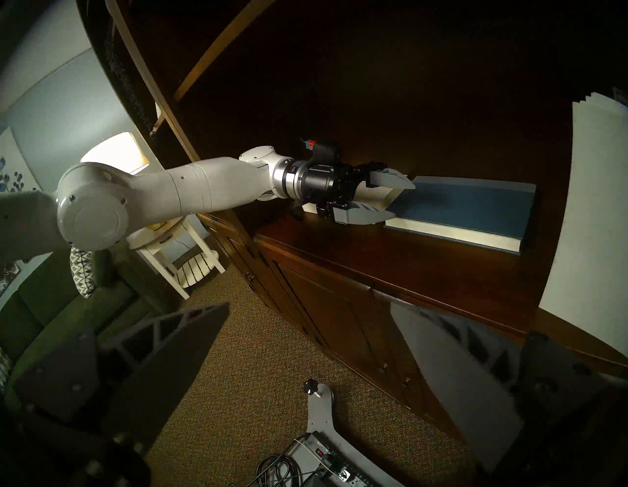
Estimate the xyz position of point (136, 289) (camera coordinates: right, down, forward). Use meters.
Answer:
(-1.307, 0.362, 1.664)

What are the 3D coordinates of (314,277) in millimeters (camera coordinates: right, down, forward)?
(11, 80, 521)

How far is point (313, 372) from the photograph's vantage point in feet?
3.59

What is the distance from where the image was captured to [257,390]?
1120 mm

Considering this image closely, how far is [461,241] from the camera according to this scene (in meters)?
0.37

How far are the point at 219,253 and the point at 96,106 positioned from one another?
187.7cm

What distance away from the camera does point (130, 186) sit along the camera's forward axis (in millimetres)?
305

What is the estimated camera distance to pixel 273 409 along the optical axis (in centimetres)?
101.9

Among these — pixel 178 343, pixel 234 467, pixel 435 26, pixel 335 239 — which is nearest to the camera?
pixel 178 343

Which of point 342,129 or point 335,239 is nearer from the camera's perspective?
point 335,239

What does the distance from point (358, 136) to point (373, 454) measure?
1047mm

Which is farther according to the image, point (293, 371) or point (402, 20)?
point (293, 371)

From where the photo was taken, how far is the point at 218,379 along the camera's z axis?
4.126 ft

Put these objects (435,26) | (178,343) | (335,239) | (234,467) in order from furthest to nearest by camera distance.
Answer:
(234,467) → (335,239) → (435,26) → (178,343)

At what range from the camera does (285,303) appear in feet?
3.14

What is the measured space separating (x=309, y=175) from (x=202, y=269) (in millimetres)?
2046

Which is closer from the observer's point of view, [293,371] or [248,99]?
[248,99]

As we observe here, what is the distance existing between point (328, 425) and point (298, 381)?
30.9cm

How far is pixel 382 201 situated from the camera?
504 millimetres

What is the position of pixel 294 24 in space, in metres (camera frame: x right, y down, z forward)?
(-0.022, -0.327, 0.313)

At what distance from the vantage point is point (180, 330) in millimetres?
74

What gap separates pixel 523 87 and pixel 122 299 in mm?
2231

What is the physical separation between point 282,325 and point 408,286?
1.16m
